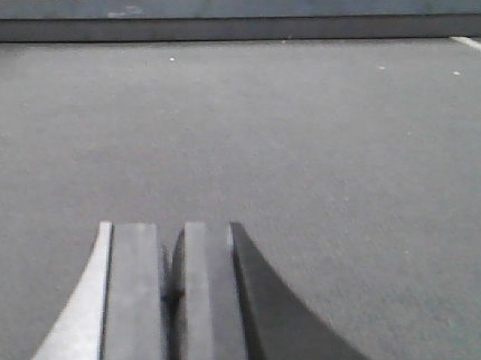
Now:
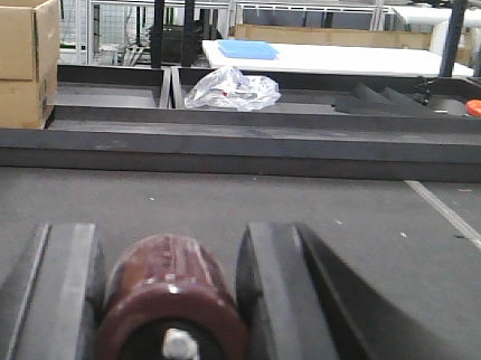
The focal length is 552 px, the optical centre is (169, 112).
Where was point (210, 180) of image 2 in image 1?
[235, 45]
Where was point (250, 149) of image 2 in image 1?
[277, 11]
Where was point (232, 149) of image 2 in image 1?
[257, 12]
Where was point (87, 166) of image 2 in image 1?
[100, 38]
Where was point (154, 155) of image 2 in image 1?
[173, 24]
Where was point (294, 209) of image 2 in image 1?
[331, 61]
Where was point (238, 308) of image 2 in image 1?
on the gripper
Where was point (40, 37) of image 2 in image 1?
out of view
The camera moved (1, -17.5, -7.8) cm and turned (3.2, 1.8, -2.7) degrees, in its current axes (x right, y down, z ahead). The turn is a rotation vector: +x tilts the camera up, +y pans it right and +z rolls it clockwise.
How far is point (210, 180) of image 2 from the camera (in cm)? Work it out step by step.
Same point in image 1: (235, 45)
Lens distortion: small
Corrected for the turn = (235, 45) rotated by (-3.2, -1.8, 2.7) degrees = (220, 79)
Parallax in y = 79 - 180 = -101 px
Pixels from centre = 79 - 112 = -33 px
Depth = (focal length * move down - pixels from centre * move ahead) / parallax = (552 * (-17.5) - (-33) * (-7.8)) / (-101) = (-9660 - 257.4) / (-101) = -9917.4 / (-101) = 98.2 cm
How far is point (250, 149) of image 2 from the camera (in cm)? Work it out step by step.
Same point in image 1: (277, 11)
Lens distortion: small
Corrected for the turn = (277, 11) rotated by (-3.2, -1.8, 2.7) degrees = (262, 48)
Parallax in y = 48 - 149 = -101 px
Pixels from centre = 48 - 112 = -64 px
Depth = (focal length * move down - pixels from centre * move ahead) / parallax = (552 * (-17.5) - (-64) * (-7.8)) / (-101) = (-9660 - 499.2) / (-101) = -10159.2 / (-101) = 100.6 cm
